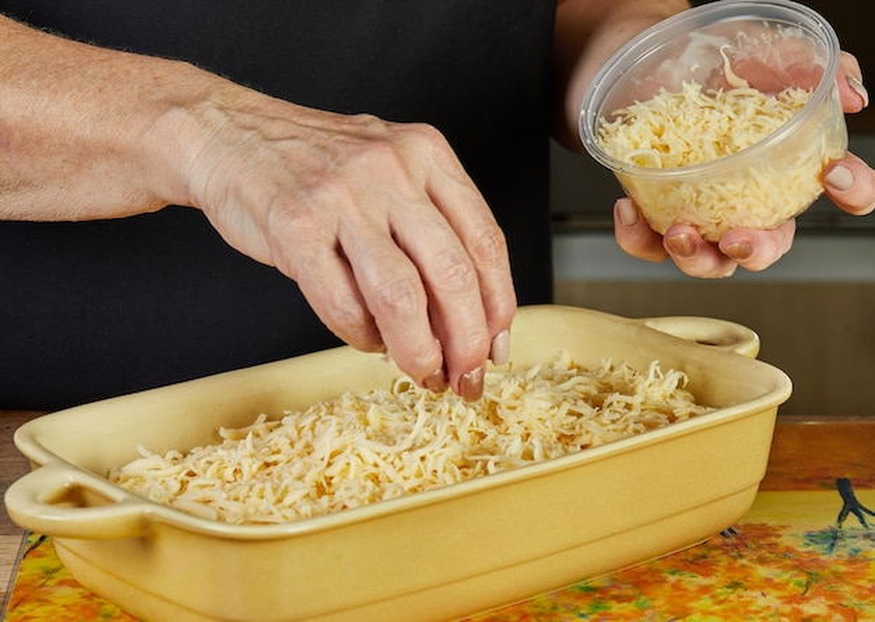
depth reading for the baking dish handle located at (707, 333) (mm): 765
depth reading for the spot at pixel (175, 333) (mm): 843
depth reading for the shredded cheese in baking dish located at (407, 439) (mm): 645
